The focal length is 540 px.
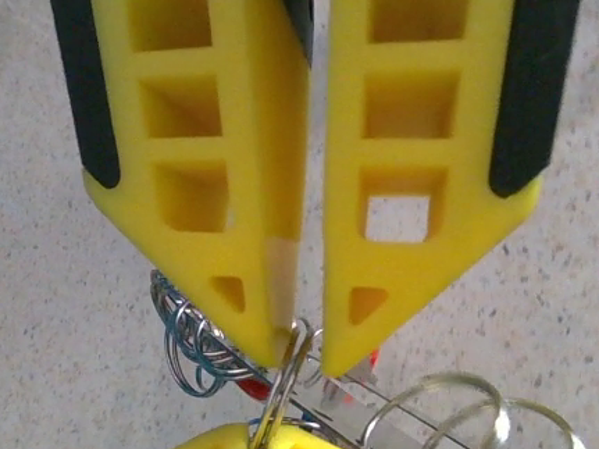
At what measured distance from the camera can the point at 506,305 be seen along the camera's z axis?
0.28 metres

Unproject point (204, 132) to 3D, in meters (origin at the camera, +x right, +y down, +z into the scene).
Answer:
(-0.014, -0.014, 0.081)

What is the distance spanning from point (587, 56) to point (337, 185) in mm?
298

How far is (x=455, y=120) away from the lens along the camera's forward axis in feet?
0.21

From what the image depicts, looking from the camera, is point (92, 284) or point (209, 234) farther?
point (92, 284)

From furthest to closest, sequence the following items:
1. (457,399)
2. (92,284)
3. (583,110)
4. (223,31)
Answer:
(92,284) → (583,110) → (457,399) → (223,31)

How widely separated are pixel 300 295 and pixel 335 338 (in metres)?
0.25

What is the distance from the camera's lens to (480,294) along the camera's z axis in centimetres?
28.8

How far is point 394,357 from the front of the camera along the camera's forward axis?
0.958ft

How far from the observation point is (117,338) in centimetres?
36.7

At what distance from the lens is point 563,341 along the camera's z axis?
265 millimetres

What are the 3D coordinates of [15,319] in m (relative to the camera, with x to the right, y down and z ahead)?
(-0.229, 0.076, 0.413)

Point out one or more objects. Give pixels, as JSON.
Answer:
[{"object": "keyring", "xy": [278, 391]}]

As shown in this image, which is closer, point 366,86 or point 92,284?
point 366,86

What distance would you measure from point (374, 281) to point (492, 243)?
0.59 inches

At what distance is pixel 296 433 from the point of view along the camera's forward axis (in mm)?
85

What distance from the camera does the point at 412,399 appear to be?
281 mm

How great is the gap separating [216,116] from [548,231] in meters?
0.25
